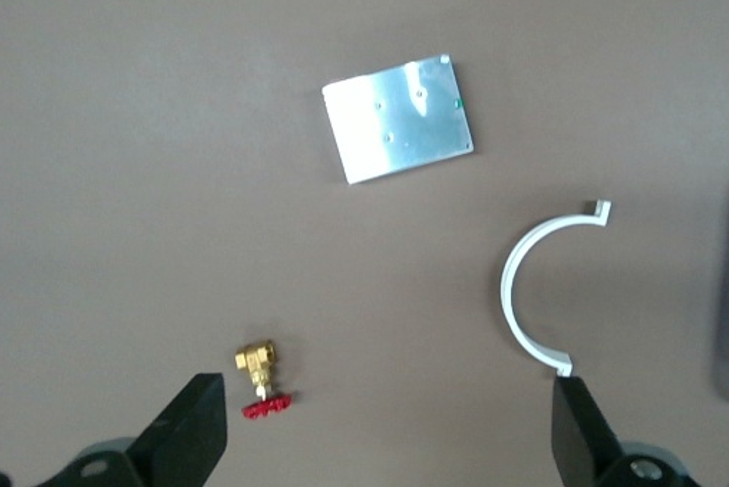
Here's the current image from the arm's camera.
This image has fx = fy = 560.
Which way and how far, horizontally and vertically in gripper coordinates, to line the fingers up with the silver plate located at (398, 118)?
The gripper should go 1.6 centimetres left and 10.4 centimetres up.
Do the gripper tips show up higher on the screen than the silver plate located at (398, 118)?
No.
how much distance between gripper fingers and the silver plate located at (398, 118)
About 41.1 centimetres straight-line.
